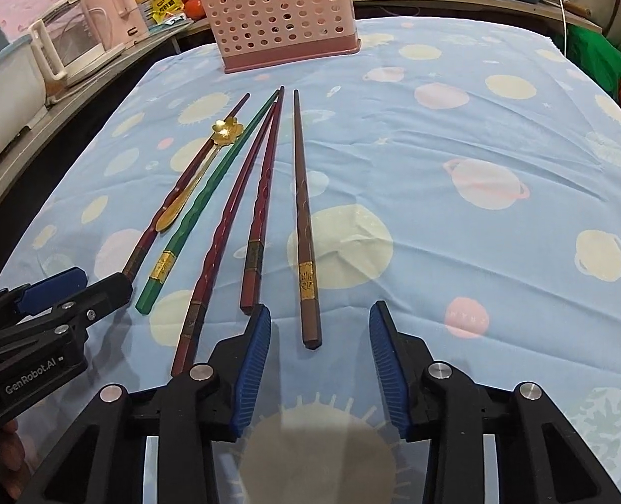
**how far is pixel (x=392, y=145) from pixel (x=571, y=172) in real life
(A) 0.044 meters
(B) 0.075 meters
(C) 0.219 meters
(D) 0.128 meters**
(D) 0.128 meters

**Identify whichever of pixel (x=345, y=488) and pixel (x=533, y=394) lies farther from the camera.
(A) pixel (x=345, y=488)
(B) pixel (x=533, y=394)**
(A) pixel (x=345, y=488)

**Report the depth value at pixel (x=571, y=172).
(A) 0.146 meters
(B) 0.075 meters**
(A) 0.146 meters

